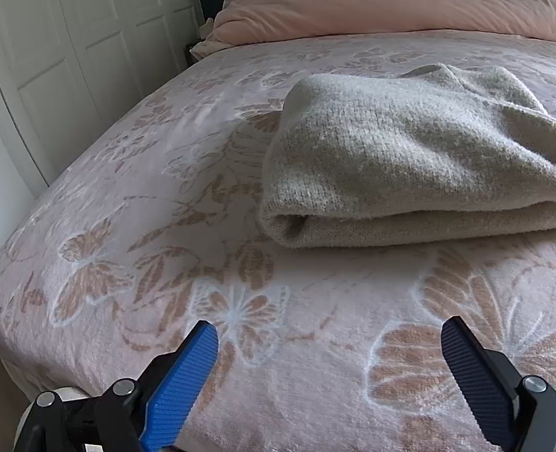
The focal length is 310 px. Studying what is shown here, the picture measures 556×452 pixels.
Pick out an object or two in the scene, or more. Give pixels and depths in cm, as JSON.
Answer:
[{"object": "rolled pink duvet", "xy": [404, 9], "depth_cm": 76.1}, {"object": "pink butterfly-patterned bed cover", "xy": [276, 310], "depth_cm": 17.2}, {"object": "beige knit sweater", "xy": [420, 157], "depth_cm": 15.4}]

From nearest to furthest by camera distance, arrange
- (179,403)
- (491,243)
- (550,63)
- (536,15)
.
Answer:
(179,403), (491,243), (550,63), (536,15)

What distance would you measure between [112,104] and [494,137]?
58.23 inches

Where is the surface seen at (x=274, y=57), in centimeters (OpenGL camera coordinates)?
(-2.0, 40.9, -68.3)

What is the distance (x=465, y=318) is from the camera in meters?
0.14

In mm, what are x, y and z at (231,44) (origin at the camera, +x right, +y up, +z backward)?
(-178, 615, -932)

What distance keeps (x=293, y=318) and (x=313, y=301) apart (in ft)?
0.05

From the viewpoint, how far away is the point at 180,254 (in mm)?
224

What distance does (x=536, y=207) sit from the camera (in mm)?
145

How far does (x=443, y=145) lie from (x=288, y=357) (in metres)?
0.14

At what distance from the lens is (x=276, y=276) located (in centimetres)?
19.0

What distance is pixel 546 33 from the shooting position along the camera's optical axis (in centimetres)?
69.7

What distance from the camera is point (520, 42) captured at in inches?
25.79

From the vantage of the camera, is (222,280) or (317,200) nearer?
(317,200)

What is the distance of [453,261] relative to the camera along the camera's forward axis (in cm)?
16.5

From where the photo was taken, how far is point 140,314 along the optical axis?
0.19 metres

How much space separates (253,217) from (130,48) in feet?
4.99

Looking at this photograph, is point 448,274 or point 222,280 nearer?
point 448,274
